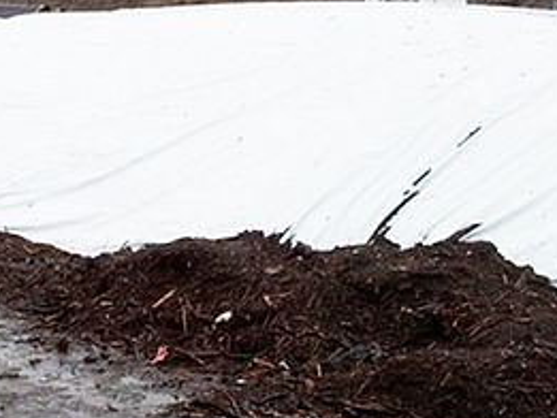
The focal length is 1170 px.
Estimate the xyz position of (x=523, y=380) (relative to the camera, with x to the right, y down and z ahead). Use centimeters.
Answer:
(113, 79, 570)

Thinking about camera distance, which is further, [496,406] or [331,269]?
[331,269]

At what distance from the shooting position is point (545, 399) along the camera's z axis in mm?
5606

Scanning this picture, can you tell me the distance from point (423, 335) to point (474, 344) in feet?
1.13

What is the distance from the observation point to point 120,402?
19.8 feet

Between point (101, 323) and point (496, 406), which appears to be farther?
point (101, 323)

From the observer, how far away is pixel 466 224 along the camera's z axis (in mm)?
6967

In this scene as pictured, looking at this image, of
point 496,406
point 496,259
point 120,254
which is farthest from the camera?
point 120,254

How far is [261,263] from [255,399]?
145 centimetres

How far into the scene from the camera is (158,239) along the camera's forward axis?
8.09 metres

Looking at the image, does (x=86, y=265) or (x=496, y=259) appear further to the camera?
(x=86, y=265)

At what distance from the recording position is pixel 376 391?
5.96m

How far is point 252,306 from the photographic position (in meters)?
6.92

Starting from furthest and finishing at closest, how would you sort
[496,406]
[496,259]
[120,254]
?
1. [120,254]
2. [496,259]
3. [496,406]

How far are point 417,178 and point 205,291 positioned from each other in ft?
4.98

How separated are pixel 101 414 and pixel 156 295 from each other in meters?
1.63

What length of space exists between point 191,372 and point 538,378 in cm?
185

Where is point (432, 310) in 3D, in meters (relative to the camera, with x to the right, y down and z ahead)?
(0.80, 0.53, 6.35)

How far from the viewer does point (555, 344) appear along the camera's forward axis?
5915mm

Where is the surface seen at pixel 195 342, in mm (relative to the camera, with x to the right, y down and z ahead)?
(-484, 767, 6810)

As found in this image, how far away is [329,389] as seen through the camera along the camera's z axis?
604 cm

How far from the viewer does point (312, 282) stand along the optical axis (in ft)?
22.8

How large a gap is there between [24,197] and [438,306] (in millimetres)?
4169
